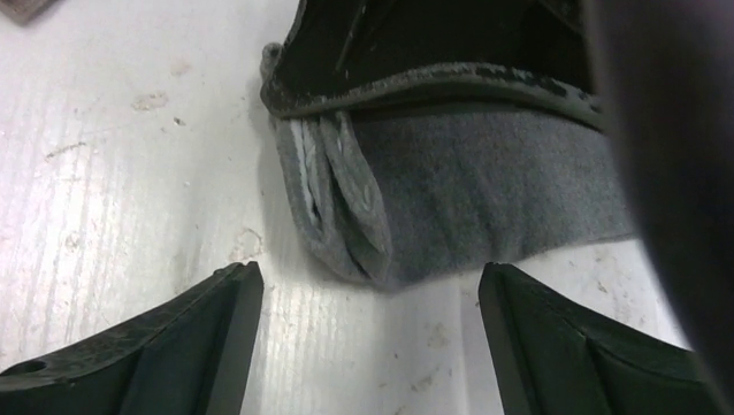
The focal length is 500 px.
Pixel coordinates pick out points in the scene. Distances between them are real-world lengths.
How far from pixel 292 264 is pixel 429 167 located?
6.1 centimetres

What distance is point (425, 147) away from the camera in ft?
0.608

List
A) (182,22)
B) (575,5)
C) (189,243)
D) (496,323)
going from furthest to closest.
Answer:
1. (182,22)
2. (189,243)
3. (496,323)
4. (575,5)

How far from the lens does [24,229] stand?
14.9 centimetres

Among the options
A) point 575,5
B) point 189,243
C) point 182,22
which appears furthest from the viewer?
point 182,22

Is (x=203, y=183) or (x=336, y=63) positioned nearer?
(x=336, y=63)

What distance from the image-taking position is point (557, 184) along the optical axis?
0.650 feet

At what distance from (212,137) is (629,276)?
17.7 cm

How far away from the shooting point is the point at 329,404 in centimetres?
16.0

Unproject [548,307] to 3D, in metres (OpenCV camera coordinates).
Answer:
(0.037, 0.021, 0.101)

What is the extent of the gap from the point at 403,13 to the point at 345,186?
0.054 metres

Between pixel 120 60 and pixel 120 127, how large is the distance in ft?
0.081

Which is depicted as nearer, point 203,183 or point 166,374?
point 166,374

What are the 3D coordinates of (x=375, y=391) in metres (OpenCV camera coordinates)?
(0.003, 0.061, 0.165)

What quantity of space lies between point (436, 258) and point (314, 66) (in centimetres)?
8.0

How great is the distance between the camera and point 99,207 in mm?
157

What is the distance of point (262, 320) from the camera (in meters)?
0.161

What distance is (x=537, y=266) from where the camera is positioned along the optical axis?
0.196 metres

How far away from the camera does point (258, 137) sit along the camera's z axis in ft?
0.583

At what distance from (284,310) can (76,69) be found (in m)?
0.105

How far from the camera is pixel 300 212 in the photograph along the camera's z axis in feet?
0.508

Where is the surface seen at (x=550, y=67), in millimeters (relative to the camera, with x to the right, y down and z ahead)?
(37, -28, 99)
